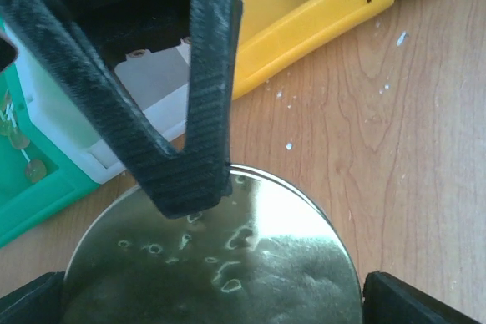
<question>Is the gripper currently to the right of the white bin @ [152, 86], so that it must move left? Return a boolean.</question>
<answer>True</answer>
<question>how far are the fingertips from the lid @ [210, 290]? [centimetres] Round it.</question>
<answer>~1 cm</answer>
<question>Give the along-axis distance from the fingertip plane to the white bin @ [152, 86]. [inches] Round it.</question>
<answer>~9 in</answer>
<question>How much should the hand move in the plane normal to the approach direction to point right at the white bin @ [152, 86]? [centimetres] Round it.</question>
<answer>6 cm left, then 2 cm up</answer>
